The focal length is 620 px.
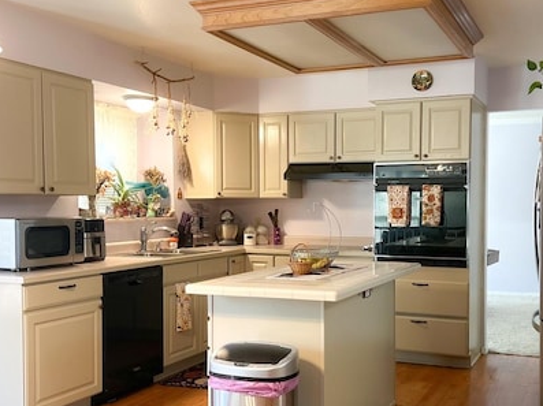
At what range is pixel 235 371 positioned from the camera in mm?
2686

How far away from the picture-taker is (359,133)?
17.9 feet

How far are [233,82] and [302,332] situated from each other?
11.7ft

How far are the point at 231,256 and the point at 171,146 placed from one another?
1159 mm

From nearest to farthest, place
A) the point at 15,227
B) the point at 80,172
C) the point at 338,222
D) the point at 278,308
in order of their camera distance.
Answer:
the point at 278,308, the point at 15,227, the point at 80,172, the point at 338,222

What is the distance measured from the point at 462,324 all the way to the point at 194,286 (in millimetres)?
2670

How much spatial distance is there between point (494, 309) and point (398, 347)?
2.89 meters

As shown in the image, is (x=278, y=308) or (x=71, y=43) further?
(x=71, y=43)

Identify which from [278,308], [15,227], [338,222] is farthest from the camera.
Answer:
[338,222]

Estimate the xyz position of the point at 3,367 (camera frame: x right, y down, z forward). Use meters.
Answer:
(-1.47, 0.91, 3.52)

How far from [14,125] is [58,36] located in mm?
774

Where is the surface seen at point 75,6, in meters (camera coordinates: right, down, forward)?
(-1.17, -1.18, 3.92)

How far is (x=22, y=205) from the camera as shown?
419cm

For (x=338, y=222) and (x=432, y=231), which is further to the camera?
(x=338, y=222)

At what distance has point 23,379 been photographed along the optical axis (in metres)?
3.46

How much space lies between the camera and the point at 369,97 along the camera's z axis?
5138mm

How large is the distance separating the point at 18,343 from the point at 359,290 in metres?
1.91

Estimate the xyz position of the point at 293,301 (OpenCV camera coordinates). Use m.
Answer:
(0.11, 0.47, 2.96)

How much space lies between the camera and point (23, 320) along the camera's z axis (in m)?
3.48

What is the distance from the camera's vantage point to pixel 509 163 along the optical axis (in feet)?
27.6

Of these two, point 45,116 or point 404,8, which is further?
point 45,116

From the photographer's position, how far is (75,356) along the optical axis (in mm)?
3774

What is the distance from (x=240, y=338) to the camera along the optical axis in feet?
10.2
